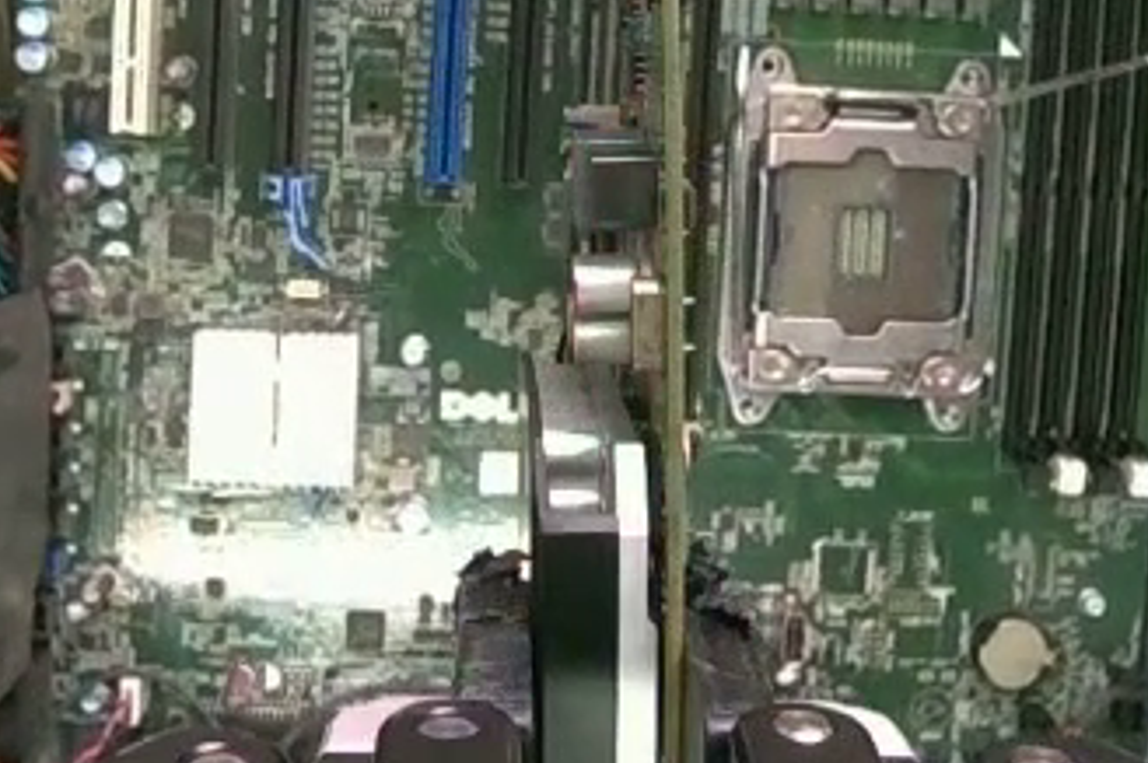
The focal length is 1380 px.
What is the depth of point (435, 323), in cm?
37.4
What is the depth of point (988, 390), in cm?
38.3
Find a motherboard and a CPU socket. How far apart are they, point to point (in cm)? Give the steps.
Motherboard: pixel (330, 57), depth ~ 37.0 cm
CPU socket: pixel (866, 190), depth ~ 37.7 cm
Difference in the image plane ~ 15.0 cm
Depth difference = 37.7 - 37.0 = 0.7 cm
Straight-line distance = sqrt(difference in the image plane**2 + depth difference**2) = sqrt(15.0**2 + 0.7**2) = 15.0 cm
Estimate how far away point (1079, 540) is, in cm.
38.9
